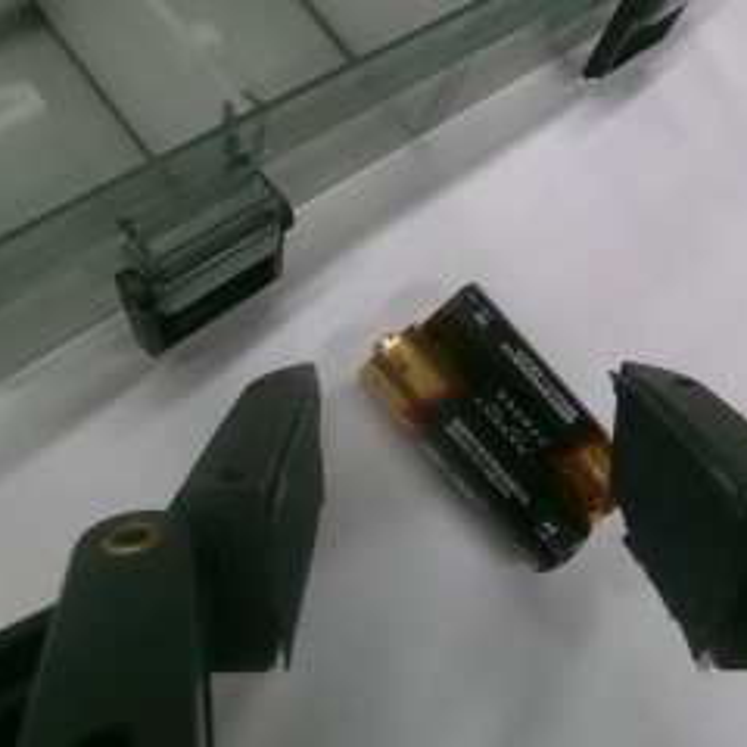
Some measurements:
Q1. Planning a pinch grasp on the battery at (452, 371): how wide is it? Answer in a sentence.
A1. To grasp the battery at (452, 371), the gripper must open about 0.027 meters.

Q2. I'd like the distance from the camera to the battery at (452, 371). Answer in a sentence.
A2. The estimated depth of the battery at (452, 371) from the camera is 0.121 meters.

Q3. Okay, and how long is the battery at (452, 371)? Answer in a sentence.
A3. The maximum extent of the battery at (452, 371) is roughly 0.048 meters.

